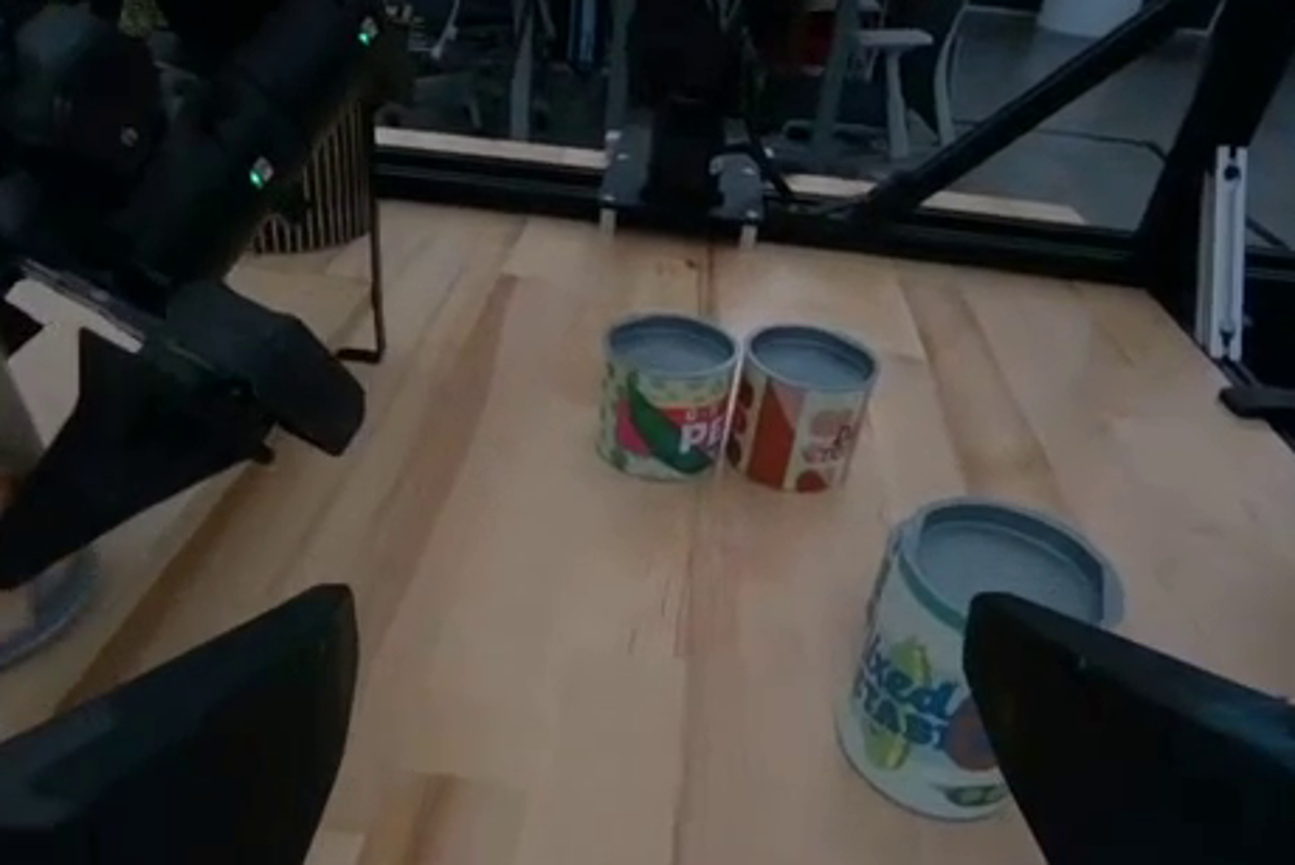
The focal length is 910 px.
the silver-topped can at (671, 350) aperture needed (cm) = 6
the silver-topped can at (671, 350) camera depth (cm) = 44
